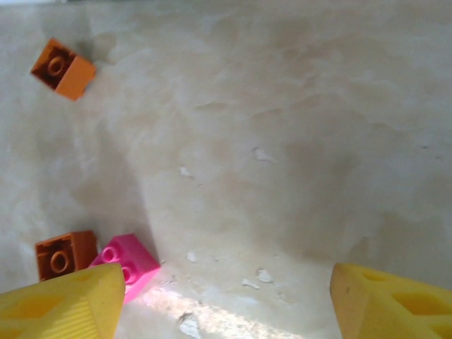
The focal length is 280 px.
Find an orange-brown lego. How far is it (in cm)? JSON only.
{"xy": [60, 68], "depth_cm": 20.3}
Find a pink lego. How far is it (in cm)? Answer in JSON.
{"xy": [124, 250], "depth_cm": 17.0}
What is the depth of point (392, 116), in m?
0.154
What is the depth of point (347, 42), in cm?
16.6
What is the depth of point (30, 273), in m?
0.211
